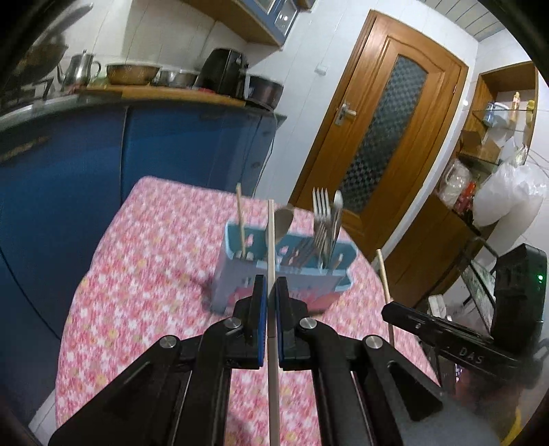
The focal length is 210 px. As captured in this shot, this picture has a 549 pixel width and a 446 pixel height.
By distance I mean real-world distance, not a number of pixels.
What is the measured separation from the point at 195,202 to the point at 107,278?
0.872ft

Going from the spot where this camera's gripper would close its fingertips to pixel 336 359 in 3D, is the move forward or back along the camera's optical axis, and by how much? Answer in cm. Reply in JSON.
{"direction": "back", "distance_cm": 7.1}

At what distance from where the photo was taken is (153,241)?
11.89 inches

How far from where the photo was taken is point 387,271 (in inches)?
55.16

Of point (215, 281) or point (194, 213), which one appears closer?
point (215, 281)

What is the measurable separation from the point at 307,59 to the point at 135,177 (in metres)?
1.412

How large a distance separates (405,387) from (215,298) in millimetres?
238

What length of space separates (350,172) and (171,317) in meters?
1.462

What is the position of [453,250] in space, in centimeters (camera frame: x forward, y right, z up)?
(80.1, 93.7, -11.4)

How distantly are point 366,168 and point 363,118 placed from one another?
0.360m

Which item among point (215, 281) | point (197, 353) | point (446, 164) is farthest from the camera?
point (446, 164)

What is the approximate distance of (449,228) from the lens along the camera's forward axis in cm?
87.2

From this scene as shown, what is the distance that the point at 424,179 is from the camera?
1250 millimetres

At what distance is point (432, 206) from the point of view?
3.653 feet

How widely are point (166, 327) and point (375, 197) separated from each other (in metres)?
1.550

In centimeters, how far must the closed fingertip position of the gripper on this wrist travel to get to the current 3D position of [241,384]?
15.0

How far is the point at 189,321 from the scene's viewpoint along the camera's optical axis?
0.227 meters

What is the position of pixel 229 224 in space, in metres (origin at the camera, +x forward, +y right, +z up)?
(0.237, -0.050, 0.005)

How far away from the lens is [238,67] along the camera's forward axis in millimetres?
860

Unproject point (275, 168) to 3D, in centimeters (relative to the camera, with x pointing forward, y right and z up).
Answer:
(159.3, 1.2, 46.6)

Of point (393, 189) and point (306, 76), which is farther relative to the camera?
point (393, 189)

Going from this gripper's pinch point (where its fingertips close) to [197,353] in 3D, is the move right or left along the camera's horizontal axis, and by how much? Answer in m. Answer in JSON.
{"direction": "left", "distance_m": 0.026}

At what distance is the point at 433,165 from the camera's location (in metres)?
1.177

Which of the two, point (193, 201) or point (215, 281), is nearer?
point (215, 281)

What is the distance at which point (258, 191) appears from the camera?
171.2 cm

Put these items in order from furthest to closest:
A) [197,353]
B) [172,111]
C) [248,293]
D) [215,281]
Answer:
[172,111], [215,281], [248,293], [197,353]

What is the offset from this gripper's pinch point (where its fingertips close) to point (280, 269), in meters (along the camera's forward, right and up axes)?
(0.083, 0.007, -0.006)
